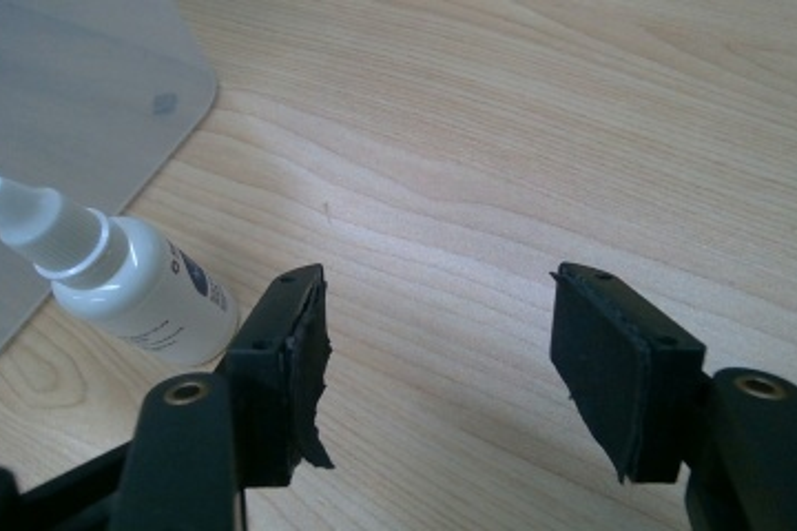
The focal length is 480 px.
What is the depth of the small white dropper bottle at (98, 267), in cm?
12.0
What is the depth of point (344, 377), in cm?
15.3
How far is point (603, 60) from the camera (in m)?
0.196
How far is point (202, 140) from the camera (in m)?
0.211
